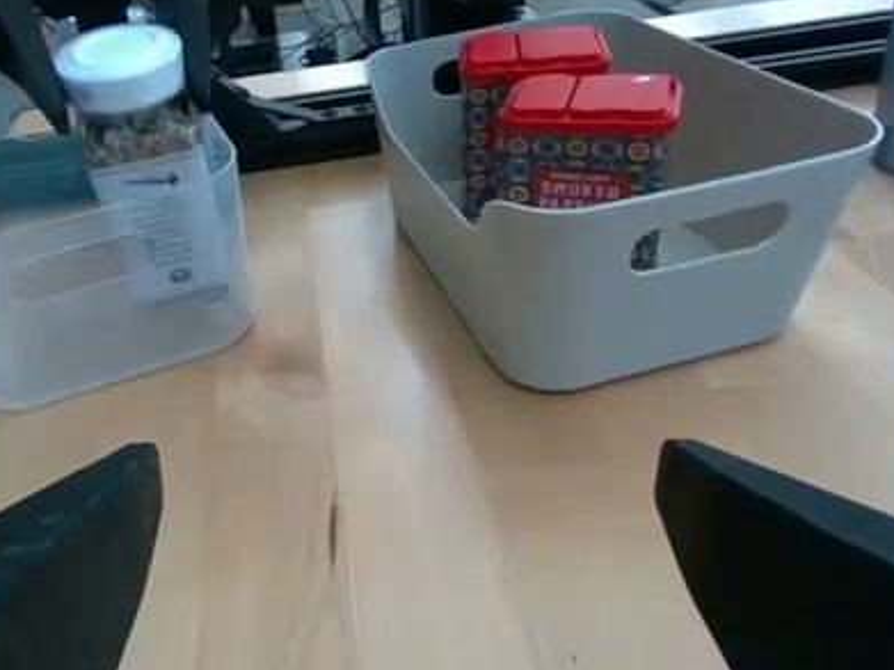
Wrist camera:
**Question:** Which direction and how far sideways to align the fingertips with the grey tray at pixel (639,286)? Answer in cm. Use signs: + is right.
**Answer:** +9

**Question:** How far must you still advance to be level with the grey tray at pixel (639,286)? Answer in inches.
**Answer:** 6

